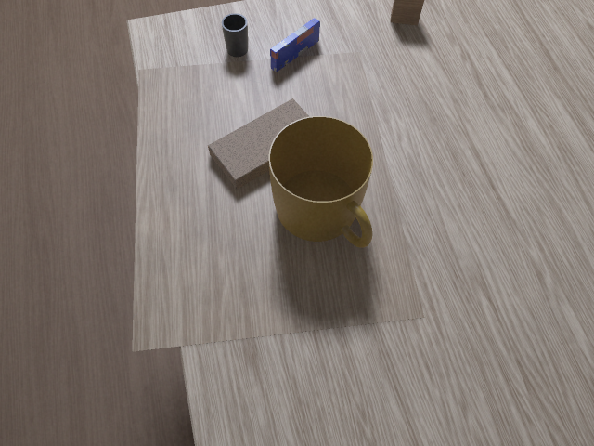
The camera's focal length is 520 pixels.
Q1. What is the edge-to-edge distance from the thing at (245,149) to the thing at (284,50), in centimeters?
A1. 6.2 cm.

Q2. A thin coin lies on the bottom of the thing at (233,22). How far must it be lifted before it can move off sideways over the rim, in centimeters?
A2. 3.8 cm.

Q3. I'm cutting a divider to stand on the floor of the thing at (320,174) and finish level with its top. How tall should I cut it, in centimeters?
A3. 8.9 cm.

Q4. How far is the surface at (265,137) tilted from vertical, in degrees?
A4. 90°.

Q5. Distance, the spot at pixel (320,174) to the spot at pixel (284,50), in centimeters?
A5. 17.2 cm.

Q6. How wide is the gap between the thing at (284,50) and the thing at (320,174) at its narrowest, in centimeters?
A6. 15.1 cm.

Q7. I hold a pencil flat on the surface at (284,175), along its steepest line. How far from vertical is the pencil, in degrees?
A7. 6°.

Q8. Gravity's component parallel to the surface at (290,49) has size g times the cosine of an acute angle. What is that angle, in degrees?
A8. 1°.

